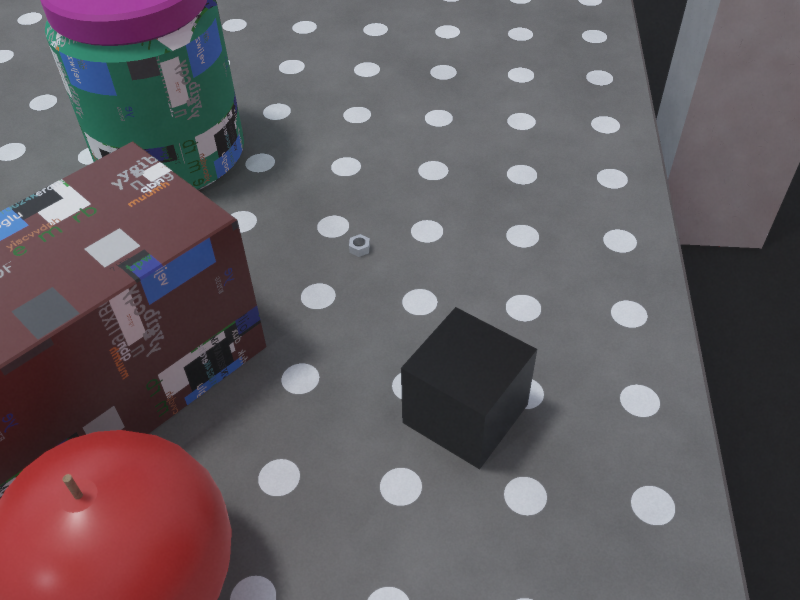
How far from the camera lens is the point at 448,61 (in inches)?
20.07

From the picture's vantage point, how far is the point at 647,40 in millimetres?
2175

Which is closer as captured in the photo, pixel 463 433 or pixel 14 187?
pixel 463 433

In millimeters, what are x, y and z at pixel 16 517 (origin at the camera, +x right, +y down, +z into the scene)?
(-111, 63, 235)

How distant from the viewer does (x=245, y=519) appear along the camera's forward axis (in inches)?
11.99

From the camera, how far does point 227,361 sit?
0.343 m

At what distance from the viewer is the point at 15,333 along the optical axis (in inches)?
10.46

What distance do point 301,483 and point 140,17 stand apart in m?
0.211

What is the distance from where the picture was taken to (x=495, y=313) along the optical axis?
370 millimetres

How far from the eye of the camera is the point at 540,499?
30.8 cm

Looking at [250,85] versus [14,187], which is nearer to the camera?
[14,187]

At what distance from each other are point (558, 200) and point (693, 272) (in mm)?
1284

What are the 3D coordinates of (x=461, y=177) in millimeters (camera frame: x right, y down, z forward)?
(33, -66, 434)

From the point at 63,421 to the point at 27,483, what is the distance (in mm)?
49

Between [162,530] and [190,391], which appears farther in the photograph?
[190,391]

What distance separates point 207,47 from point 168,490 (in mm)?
226

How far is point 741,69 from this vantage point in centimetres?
134.8
